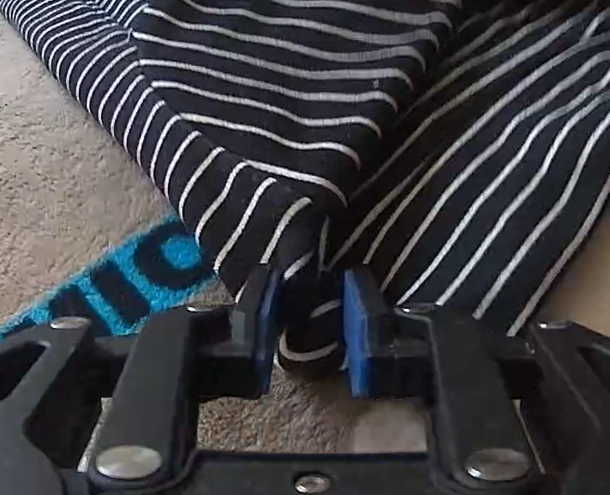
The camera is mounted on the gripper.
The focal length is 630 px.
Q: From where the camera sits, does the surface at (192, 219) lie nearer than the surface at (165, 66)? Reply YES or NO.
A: YES
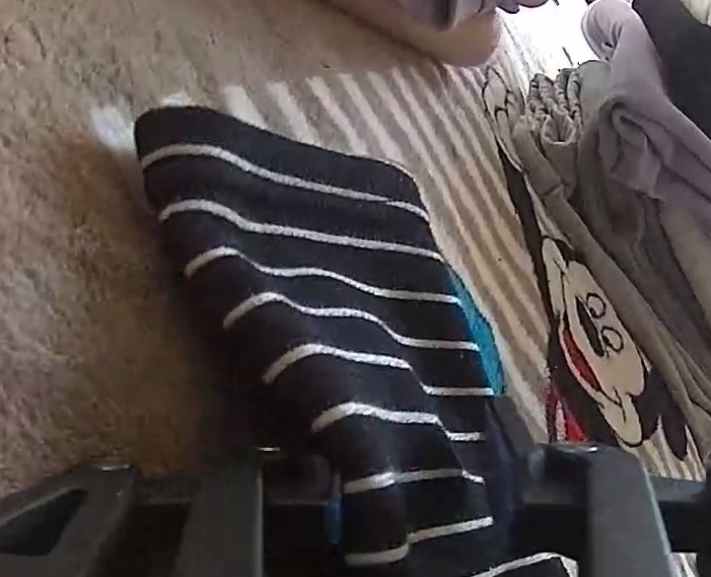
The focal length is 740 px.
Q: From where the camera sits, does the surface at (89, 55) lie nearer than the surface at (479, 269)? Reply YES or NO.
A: YES
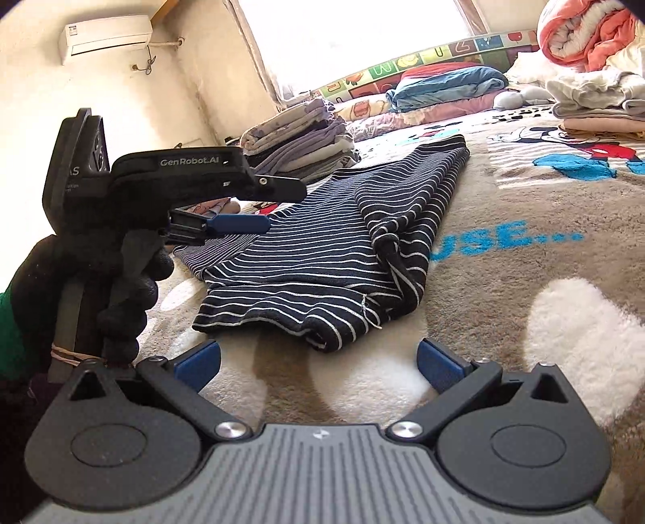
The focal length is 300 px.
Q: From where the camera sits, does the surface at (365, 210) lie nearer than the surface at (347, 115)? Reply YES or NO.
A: YES
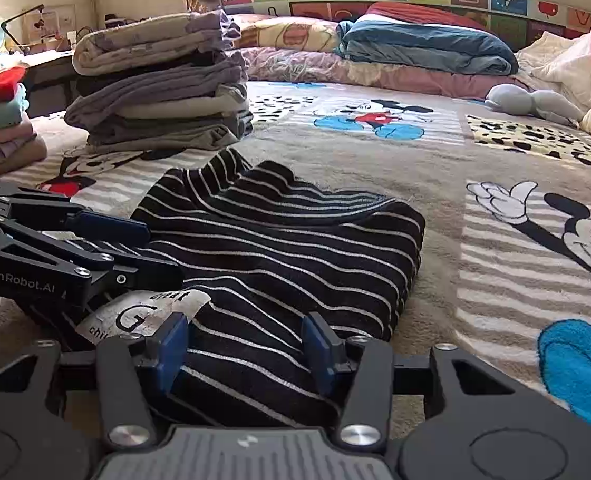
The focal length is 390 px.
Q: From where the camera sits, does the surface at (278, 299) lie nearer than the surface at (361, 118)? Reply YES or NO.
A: YES
